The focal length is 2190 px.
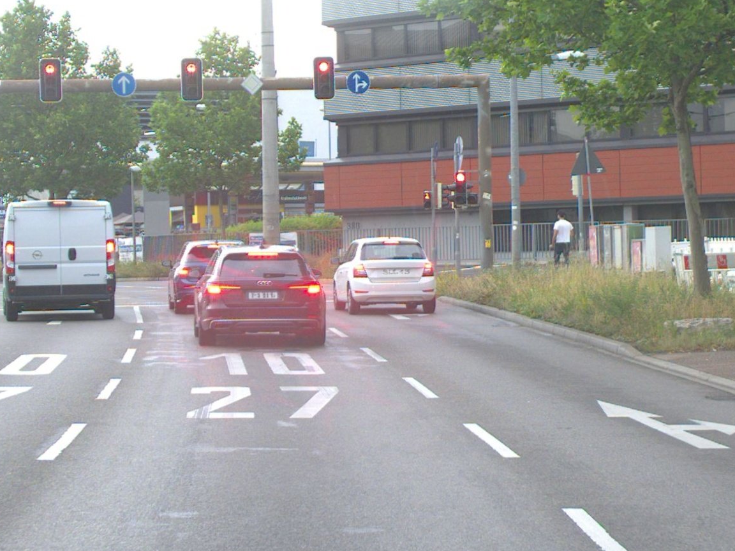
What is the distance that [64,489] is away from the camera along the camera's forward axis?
43.5ft

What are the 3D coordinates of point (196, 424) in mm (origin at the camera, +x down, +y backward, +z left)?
(1235, -18222, 1420)

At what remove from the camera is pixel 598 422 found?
1851cm

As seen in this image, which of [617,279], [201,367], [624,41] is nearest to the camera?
[201,367]

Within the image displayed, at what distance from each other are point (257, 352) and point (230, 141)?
48.5m

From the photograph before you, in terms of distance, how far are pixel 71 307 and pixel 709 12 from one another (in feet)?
54.1

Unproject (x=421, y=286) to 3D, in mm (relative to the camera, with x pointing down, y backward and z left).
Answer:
(198, -41175, -1012)

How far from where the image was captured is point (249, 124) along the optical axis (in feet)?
252

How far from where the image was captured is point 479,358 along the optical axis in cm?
2781

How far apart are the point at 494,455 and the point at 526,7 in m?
15.0

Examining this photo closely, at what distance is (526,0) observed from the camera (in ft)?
104

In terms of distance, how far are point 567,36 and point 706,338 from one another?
4.65 metres

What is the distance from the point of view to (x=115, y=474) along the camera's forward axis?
14.3 meters

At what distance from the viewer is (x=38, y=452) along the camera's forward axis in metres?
16.0

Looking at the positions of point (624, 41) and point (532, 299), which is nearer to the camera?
point (624, 41)

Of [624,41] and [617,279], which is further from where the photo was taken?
[617,279]

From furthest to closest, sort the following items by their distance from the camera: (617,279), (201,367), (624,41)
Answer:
(617,279), (624,41), (201,367)

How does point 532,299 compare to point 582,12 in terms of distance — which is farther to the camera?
point 532,299

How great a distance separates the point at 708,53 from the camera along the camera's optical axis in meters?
28.7

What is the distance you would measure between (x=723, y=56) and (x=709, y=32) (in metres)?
2.49

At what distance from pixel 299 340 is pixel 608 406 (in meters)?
10.4

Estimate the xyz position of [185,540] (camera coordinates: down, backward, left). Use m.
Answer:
(1.33, -11.04, 0.92)

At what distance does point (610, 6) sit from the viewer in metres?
29.5
